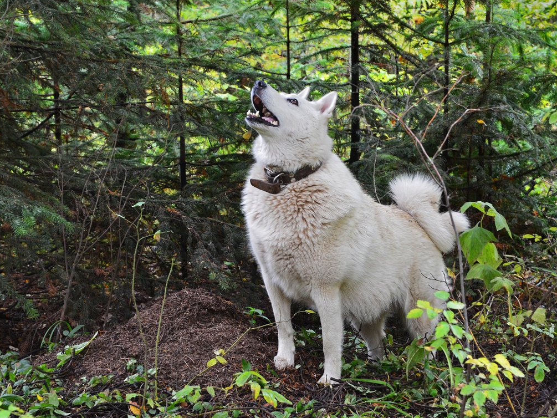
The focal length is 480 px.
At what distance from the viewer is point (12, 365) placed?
10.7 feet

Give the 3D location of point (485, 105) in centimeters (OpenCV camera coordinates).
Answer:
(211, -105, 486)

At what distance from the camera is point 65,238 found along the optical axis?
411 centimetres

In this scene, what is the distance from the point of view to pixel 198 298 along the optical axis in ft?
12.5

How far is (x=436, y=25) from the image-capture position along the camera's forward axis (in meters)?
5.46

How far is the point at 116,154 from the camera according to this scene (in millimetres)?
5959

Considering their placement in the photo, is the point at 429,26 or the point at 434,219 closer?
the point at 434,219

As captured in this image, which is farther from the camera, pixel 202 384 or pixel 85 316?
pixel 85 316

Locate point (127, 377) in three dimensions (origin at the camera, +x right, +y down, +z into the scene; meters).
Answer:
(-0.94, 1.05, 2.99)

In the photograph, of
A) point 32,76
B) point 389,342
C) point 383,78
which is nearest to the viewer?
point 389,342

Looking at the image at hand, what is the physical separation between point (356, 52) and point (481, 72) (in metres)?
1.36

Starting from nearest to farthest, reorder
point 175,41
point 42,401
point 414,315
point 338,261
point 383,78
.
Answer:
point 414,315 < point 42,401 < point 338,261 < point 175,41 < point 383,78

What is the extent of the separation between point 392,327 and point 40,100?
14.6 feet

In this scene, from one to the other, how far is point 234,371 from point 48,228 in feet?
6.29

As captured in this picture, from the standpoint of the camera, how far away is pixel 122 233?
4668mm

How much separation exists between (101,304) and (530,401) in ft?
11.9

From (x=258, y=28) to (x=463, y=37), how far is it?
2473 millimetres

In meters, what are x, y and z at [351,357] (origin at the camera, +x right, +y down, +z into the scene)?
(0.59, 1.21, 3.91)

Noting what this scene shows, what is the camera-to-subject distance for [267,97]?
3.32 m

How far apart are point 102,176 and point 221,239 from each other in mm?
1317

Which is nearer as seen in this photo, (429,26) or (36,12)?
(36,12)

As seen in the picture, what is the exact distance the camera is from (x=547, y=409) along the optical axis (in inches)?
107

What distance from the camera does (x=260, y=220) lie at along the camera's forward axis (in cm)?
327
